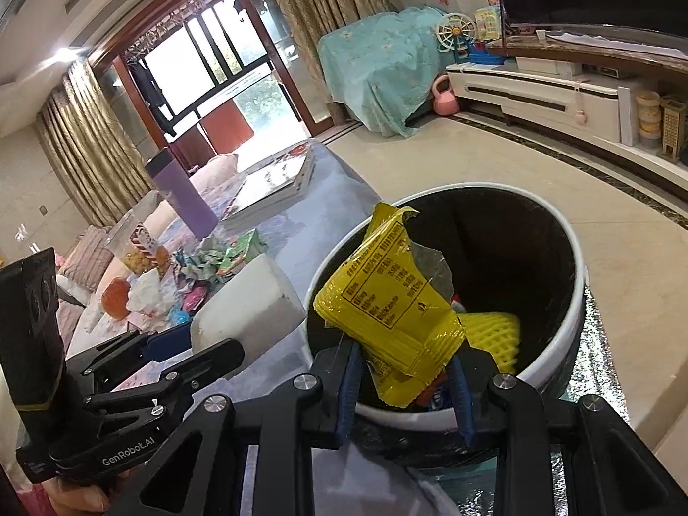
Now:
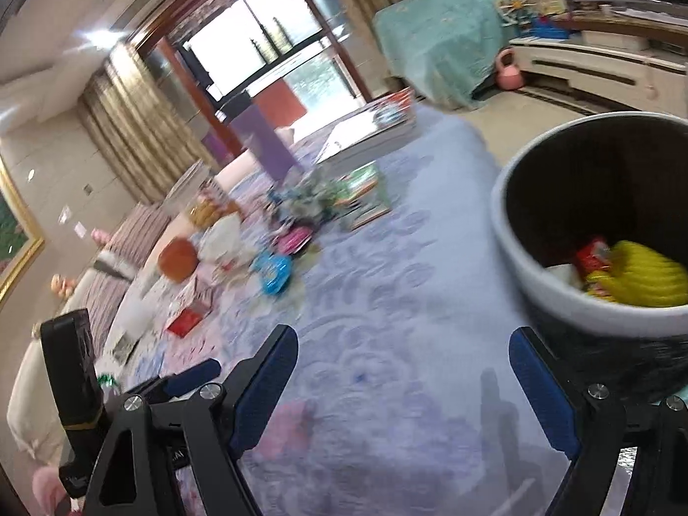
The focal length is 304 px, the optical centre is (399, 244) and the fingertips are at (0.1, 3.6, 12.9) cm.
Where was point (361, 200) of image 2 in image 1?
[235, 271]
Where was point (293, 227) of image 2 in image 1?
[194, 286]
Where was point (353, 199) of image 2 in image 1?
[229, 270]
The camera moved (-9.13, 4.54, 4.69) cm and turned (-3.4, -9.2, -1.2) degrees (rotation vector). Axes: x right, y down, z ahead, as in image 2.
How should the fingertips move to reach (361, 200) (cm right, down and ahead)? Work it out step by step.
Same point in image 1: (235, 271)
Lens distortion: too large to triangulate
Estimated depth ~ 26.2 cm
Right of the camera = (x - centre x) * depth / focal length = (361 - 399) * 26.2 / 304 = -3.3 cm
Down from the camera = (y - centre y) * depth / focal length = (200 - 244) * 26.2 / 304 = -3.8 cm
From the fingertips = (right, down, depth) - fingertips = (-3.3, -3.8, 26.2) - (0.1, 3.6, 12.9) = (-3.4, -7.4, 13.3) cm
If I closed now, would that point be between the fingertips? no
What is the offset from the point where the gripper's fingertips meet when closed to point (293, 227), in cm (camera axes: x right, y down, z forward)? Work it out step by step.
Same point in image 1: (194, 286)
Lens distortion: too large to triangulate
Estimated depth ~ 31.8 cm
Right of the camera ~ -11.6 cm
Down from the camera ~ -1.9 cm
From the fingertips = (right, down, depth) - fingertips = (-11.6, -1.9, 31.8) - (0.1, 3.6, 12.9) = (-11.7, -5.5, 18.9) cm
If I closed now, would that point be between the fingertips? no
